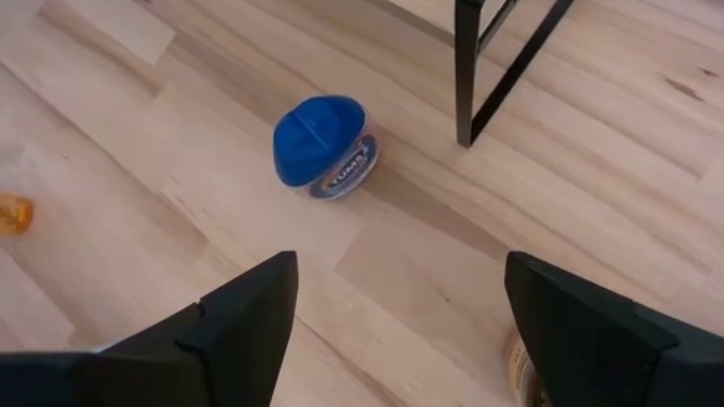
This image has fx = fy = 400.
The blue bottle at (325, 139) sits 15.2 cm from the gripper's fingertips.
The yellow-capped amber bottle at (3, 209) sits 43.8 cm from the gripper's fingertips.
